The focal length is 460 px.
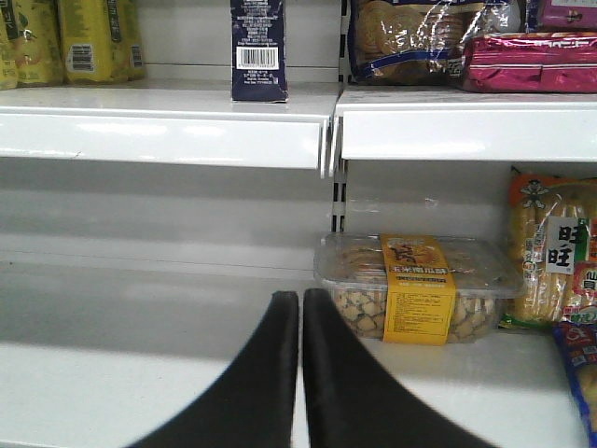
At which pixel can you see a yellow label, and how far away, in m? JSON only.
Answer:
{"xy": [415, 290], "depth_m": 0.514}

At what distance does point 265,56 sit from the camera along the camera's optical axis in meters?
0.34

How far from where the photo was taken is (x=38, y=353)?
1.808 feet

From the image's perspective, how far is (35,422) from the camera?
451 mm

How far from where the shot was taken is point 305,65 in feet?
2.00

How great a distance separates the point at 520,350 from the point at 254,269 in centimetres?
37.4

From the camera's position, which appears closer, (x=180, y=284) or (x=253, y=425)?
(x=253, y=425)

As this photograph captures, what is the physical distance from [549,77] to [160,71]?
478 millimetres

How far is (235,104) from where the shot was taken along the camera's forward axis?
1.131 feet

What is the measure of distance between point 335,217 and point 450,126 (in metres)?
0.41

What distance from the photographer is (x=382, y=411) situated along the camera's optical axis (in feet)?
0.22

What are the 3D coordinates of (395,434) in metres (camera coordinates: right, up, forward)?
(0.012, -0.029, 0.060)

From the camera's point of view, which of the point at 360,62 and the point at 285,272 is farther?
the point at 285,272

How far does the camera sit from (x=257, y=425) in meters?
0.06

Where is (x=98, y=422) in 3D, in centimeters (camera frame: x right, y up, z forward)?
(-19.4, -20.7, 45.0)

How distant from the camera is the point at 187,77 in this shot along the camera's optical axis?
0.63m

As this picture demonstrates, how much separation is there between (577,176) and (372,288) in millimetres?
308

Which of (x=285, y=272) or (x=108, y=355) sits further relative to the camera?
(x=285, y=272)
